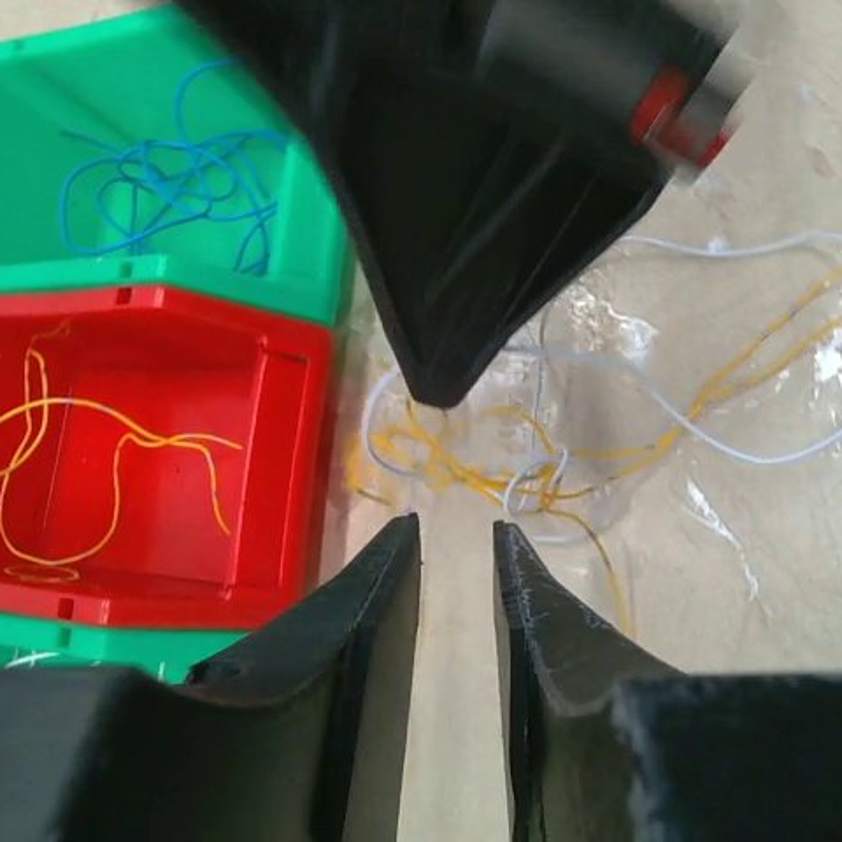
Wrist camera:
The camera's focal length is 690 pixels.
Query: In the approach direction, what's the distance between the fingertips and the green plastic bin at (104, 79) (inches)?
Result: 9.5 in
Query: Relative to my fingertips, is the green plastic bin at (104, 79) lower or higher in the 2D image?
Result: higher
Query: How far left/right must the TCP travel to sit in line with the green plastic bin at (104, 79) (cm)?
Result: left 16.6 cm
